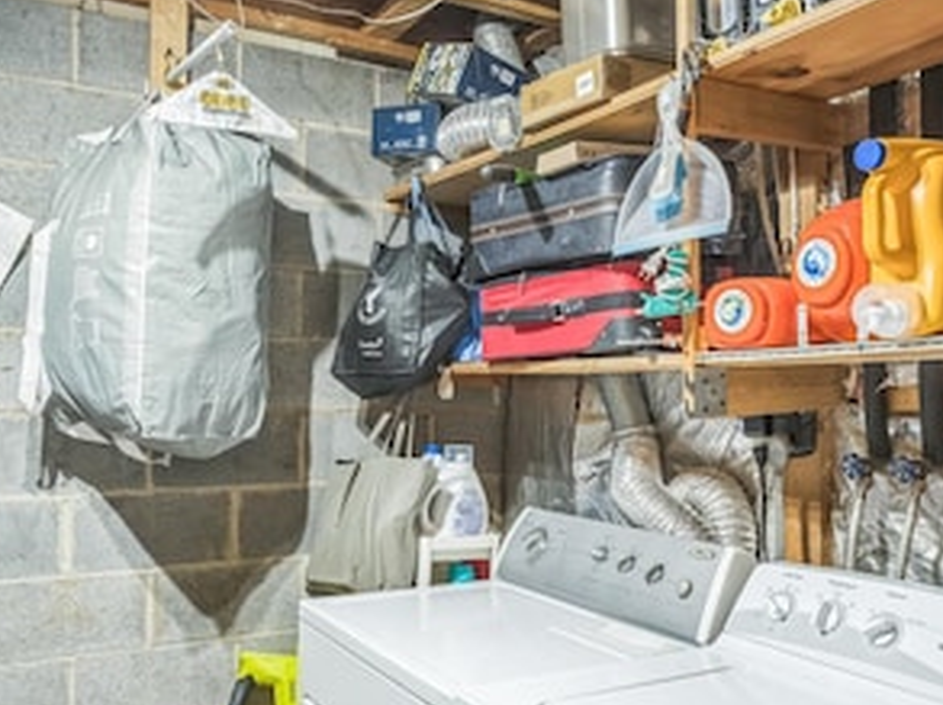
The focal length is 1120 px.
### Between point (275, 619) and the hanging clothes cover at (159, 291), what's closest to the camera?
The hanging clothes cover at (159, 291)

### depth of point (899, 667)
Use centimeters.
133.2 centimeters

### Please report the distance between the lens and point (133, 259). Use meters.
1.764 meters

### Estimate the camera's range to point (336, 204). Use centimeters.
230.0 centimeters

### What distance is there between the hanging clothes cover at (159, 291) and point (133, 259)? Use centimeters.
6.3 centimeters

